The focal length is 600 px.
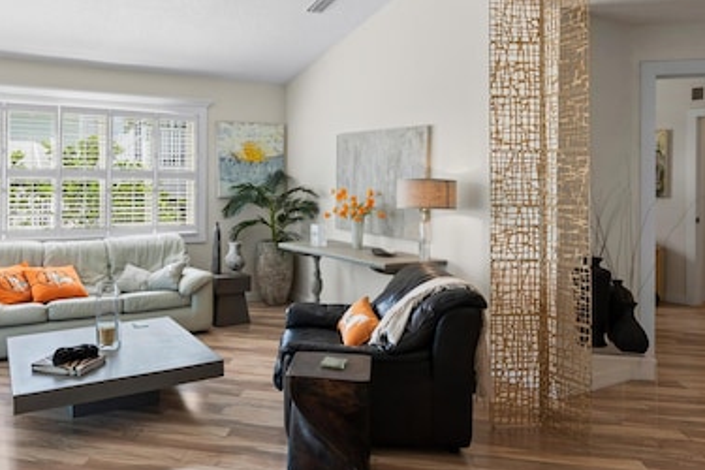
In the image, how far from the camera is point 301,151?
659cm

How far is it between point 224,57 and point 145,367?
11.3ft

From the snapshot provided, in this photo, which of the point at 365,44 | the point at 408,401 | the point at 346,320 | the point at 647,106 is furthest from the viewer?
the point at 365,44

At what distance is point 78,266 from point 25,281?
0.58 m

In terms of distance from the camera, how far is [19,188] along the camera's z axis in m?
5.19

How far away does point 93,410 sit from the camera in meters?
3.41

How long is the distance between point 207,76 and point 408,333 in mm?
4048

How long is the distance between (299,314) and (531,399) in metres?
1.44

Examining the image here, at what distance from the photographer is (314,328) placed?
13.0 feet

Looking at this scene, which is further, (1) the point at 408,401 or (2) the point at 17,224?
(2) the point at 17,224

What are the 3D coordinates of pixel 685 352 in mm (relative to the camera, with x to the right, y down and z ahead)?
(2611, 907, 5352)

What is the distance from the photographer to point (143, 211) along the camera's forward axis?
5.96 meters

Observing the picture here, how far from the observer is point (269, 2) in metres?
4.74

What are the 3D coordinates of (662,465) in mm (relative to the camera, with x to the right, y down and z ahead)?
(1452, 1081, 3241)

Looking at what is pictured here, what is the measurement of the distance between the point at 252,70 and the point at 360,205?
197cm

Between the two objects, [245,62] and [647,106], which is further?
[245,62]

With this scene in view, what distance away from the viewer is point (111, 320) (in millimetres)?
3563

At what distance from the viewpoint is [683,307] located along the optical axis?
7.20 meters

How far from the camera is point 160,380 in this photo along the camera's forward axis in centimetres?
322

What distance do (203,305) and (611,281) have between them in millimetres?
3175

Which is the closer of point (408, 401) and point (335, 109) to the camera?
point (408, 401)

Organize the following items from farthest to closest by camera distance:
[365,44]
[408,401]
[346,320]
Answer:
1. [365,44]
2. [346,320]
3. [408,401]

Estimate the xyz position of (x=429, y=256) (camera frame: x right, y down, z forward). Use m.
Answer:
(0.57, 0.15, 4.84)
